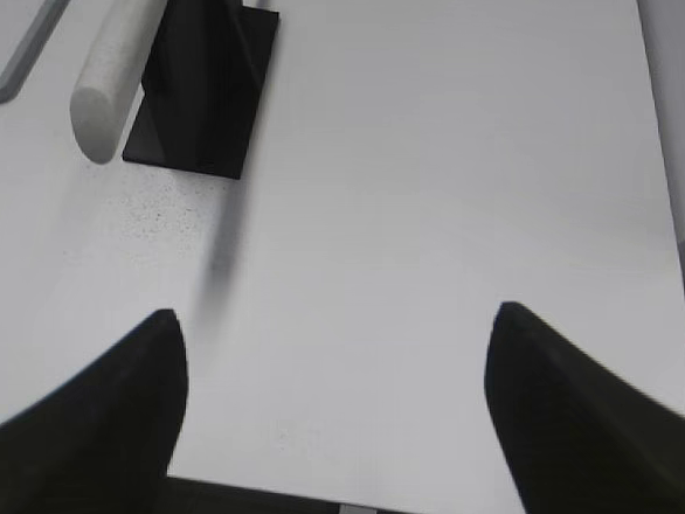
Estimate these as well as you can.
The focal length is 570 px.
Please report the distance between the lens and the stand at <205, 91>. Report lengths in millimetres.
364 millimeters
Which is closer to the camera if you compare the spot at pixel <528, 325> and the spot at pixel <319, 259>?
the spot at pixel <528, 325>
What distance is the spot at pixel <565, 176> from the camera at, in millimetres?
408 millimeters
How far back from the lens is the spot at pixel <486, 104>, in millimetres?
429 millimeters
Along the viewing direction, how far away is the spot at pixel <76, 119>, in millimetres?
229 millimeters
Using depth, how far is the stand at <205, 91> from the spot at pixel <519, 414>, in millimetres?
315 millimeters
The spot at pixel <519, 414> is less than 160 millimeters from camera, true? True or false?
true
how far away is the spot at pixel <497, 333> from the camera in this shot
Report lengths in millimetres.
115 millimeters
